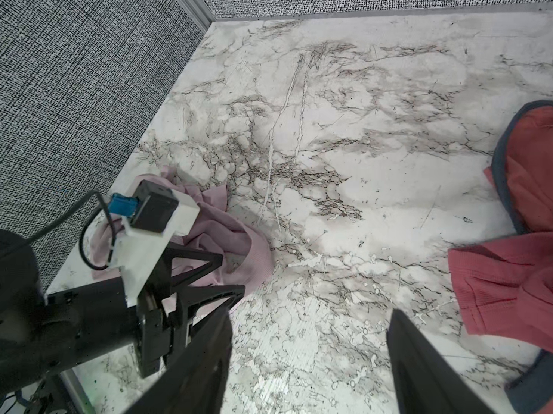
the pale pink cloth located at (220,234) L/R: Left
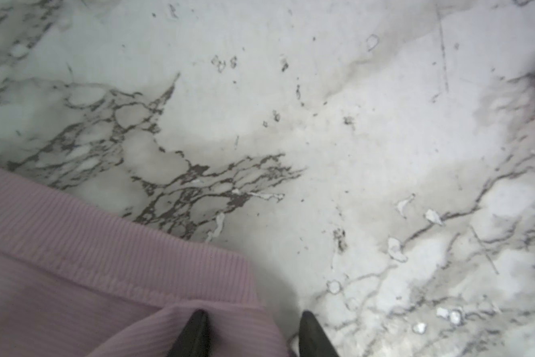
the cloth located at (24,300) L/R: Left
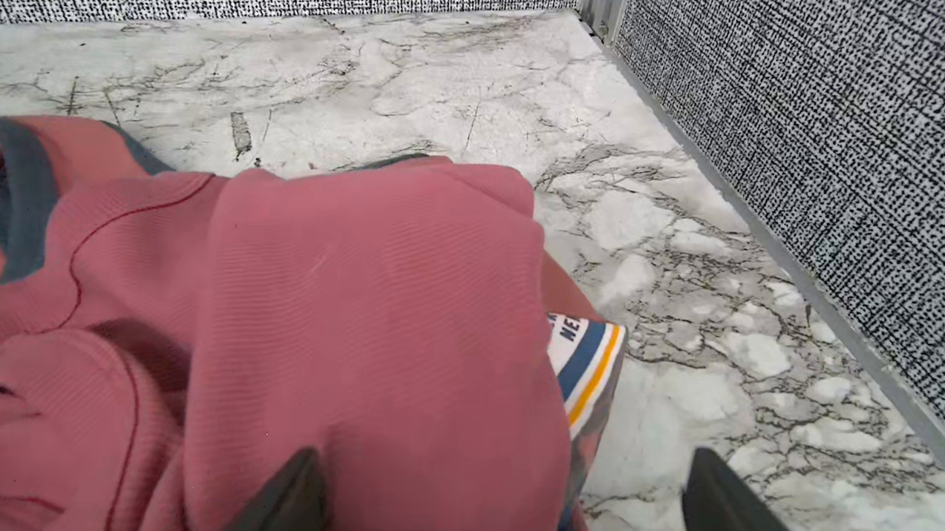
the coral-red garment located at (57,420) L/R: Left
